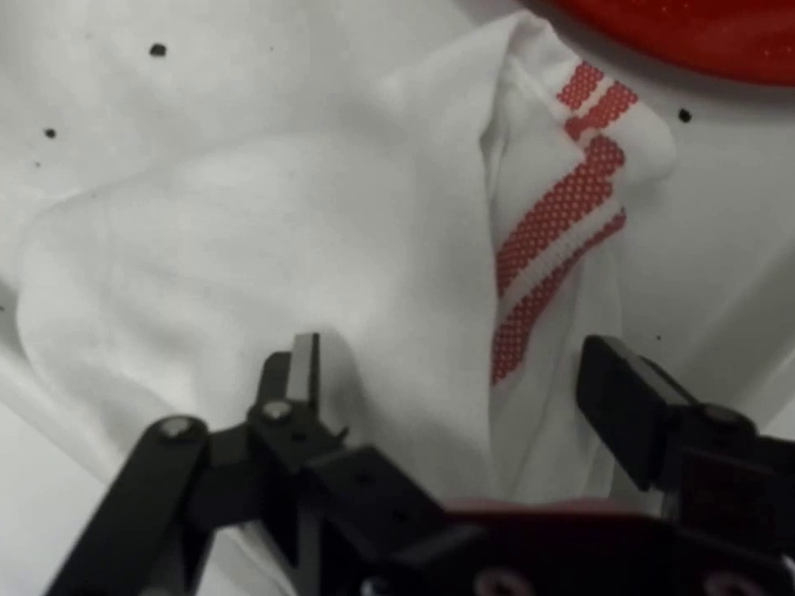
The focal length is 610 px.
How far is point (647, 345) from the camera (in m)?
0.196
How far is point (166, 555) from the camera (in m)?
0.085
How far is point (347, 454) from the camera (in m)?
0.100
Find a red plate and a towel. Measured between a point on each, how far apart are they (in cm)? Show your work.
Red plate: at (779, 42), depth: about 17.2 cm
Towel: at (397, 220), depth: about 15.4 cm
Difference across the image: about 12.2 cm
Depth difference = 17.2 - 15.4 = 1.8 cm
Straight-line distance = sqrt(difference across the image^2 + depth difference^2) = sqrt(12.2^2 + 1.8^2) = 12.3 cm
